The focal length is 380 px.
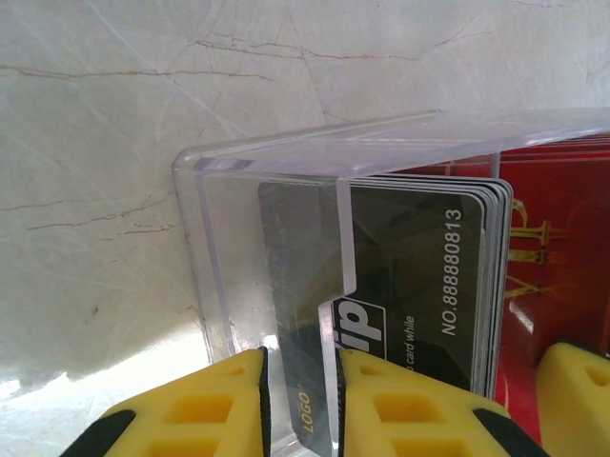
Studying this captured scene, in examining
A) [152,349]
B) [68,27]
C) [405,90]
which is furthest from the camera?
[405,90]

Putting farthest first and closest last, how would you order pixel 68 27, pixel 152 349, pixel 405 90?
pixel 405 90, pixel 152 349, pixel 68 27

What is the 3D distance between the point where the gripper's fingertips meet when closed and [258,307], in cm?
2.7

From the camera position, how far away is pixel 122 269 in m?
0.092

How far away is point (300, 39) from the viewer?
0.101m

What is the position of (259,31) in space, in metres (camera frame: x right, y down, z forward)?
(-0.010, -0.051, 0.095)

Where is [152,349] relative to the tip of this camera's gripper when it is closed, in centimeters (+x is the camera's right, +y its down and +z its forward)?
(-4.1, -0.3, 0.8)

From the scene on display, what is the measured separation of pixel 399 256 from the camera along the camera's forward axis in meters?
0.082

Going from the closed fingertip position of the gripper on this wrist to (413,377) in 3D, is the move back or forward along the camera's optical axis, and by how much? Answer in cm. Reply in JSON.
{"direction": "back", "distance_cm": 1.9}

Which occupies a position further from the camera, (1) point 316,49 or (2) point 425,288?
(1) point 316,49

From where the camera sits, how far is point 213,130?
0.095 meters

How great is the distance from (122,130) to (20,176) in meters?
0.022

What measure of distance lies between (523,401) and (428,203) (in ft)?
0.231

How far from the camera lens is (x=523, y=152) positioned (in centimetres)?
8.6

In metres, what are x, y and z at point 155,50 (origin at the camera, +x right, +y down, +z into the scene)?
(-0.033, -0.041, 0.084)

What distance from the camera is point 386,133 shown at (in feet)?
0.388

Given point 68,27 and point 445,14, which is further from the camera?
point 445,14

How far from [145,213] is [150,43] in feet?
0.128

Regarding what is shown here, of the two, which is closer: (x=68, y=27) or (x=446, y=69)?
(x=68, y=27)

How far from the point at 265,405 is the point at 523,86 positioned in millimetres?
162

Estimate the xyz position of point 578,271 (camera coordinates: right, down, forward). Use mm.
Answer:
(65, 10, 86)

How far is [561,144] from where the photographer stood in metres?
0.085

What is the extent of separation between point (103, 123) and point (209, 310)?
5.5cm

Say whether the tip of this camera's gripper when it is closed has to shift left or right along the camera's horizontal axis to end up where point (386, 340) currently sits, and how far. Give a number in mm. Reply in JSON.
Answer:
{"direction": "right", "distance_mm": 20}

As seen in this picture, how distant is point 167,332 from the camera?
10.1 centimetres

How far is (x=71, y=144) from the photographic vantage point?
0.262ft

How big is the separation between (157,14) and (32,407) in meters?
0.096
